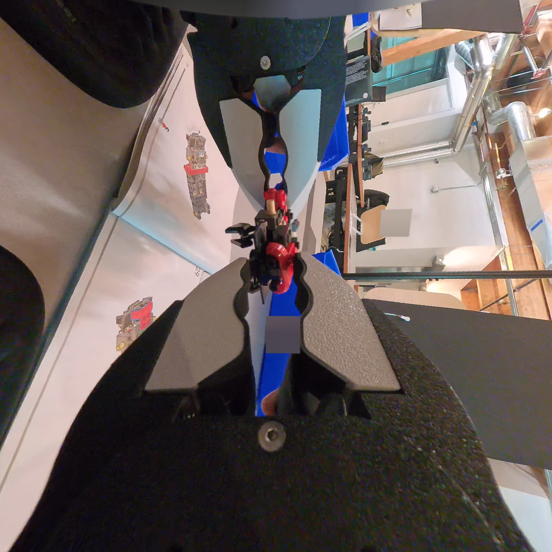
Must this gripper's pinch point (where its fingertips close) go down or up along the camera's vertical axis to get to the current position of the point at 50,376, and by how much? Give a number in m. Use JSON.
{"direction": "down", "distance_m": 0.066}

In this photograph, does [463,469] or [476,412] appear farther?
[476,412]

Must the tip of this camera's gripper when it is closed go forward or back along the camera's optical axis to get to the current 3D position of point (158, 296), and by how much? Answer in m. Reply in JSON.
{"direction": "forward", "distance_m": 0.050}

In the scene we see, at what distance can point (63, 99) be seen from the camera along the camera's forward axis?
0.446ft

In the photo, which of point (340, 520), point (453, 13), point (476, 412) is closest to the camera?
point (340, 520)

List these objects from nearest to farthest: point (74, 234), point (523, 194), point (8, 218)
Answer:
point (8, 218) < point (74, 234) < point (523, 194)

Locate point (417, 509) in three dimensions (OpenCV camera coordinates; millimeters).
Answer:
(25, 40, 40)

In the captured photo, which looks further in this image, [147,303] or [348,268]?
[348,268]

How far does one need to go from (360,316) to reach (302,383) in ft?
0.10

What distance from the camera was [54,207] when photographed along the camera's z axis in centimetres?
13.2

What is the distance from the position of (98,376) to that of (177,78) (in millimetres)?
257

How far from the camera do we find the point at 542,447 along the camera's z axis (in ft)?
1.44

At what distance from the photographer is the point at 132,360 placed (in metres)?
0.07

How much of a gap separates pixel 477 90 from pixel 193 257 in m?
5.79

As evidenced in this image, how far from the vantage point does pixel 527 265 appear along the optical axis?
3.81 metres

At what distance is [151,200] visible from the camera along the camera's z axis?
0.591ft

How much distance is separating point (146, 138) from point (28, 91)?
6.7 cm

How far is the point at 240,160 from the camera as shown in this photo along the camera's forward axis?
166mm

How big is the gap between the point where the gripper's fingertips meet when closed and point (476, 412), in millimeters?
593

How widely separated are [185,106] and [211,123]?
97 millimetres

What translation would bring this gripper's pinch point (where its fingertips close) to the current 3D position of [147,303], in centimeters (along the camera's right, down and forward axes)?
(-10.1, 3.1, 4.1)

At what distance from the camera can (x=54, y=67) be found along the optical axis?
132 mm

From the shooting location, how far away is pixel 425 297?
0.56 m

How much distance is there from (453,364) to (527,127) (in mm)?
4517

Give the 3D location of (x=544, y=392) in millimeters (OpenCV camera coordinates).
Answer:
(544, 235, 469)

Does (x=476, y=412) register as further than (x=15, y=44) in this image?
Yes

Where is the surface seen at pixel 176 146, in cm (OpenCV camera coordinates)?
(-9.1, -11.8, 21.1)
